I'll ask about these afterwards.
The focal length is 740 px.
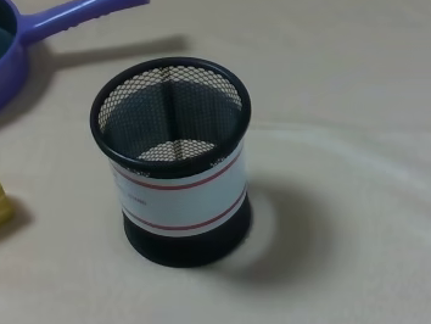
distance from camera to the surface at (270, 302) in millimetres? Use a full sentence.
In this image, the depth of the surface at (270, 302) is roughly 437 millimetres.
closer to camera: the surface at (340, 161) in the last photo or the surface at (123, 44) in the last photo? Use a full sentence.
Between the surface at (340, 161) in the last photo and the surface at (123, 44) in the last photo, the one closer to the camera is the surface at (340, 161) in the last photo.
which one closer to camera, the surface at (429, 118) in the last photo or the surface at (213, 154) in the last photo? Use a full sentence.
Of the surface at (429, 118) in the last photo and the surface at (213, 154) in the last photo, the camera is closer to the surface at (213, 154) in the last photo.
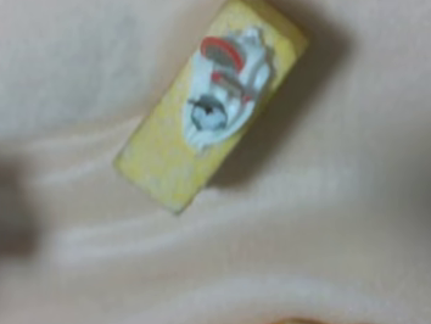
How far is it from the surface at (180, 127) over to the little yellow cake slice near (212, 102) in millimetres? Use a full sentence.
The real-world distance between the surface at (180, 127) and the little yellow cake slice near (212, 102) is approximately 14 millimetres.
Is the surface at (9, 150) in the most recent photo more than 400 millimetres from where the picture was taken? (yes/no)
no
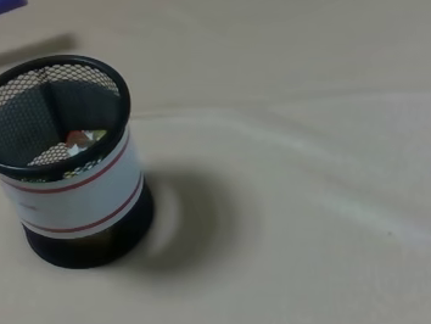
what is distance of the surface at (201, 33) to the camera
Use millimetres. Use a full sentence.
In this image, the depth of the surface at (201, 33) is roughly 587 millimetres.
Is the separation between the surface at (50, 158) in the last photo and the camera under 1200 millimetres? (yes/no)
yes
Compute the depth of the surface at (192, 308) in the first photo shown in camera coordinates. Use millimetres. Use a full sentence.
The distance from the camera to the surface at (192, 308) in the first photo shown is 437 millimetres.
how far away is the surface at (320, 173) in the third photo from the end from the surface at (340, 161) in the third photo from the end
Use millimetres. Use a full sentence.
The estimated distance from the surface at (320, 173) in the third photo from the end to the surface at (340, 161) in the third photo from the end is 18 millimetres.
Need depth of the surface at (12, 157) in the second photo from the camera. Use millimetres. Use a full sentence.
From the lens, the surface at (12, 157) in the second photo is about 265 millimetres away.
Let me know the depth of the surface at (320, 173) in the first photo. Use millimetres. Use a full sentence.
The range from the camera to the surface at (320, 173) in the first photo is 502 millimetres.
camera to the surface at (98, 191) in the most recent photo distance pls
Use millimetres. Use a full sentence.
The surface at (98, 191) in the most recent photo sits 407 millimetres from the camera.
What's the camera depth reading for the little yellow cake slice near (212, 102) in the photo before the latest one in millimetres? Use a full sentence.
As far as I can tell, the little yellow cake slice near (212, 102) in the photo before the latest one is 207 millimetres from the camera.
